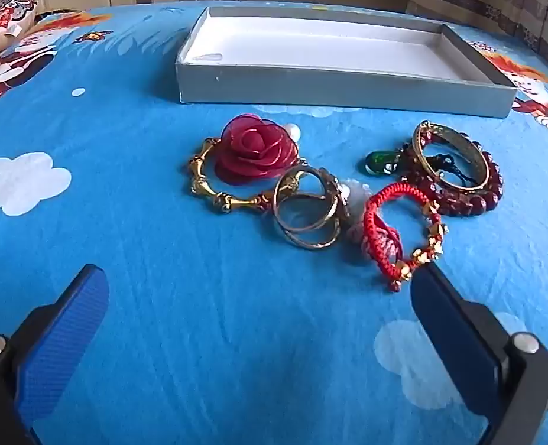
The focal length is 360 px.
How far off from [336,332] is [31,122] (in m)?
0.276

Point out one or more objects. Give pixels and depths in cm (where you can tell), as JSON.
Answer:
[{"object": "small green pendant", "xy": [379, 161], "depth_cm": 22.1}, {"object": "gold link bracelet", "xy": [217, 199]}, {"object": "dark red bead bracelet", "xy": [474, 196]}, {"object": "red fabric rose", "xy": [255, 145], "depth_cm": 20.2}, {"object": "red cord bracelet", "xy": [403, 231]}, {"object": "shallow grey box", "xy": [344, 84], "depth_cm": 25.5}]

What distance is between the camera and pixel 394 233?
17.1 centimetres

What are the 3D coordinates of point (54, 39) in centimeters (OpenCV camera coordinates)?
(-27.9, -22.0, 35.5)

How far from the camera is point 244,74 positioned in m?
0.247

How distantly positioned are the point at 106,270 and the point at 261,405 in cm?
9.7

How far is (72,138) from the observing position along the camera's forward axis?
23.3 cm

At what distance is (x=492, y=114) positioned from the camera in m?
0.278

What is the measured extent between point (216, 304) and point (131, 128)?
0.504ft

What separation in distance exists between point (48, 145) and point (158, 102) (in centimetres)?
9.4

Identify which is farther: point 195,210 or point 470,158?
point 470,158

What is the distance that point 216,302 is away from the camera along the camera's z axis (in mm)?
160

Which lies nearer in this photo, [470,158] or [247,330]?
[247,330]

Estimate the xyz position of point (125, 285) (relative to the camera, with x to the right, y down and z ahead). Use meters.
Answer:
(-0.070, 0.031, 0.162)

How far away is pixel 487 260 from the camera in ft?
0.588

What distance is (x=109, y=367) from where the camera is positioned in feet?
0.441

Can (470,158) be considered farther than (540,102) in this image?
No

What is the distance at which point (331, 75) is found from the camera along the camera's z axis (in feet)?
0.817
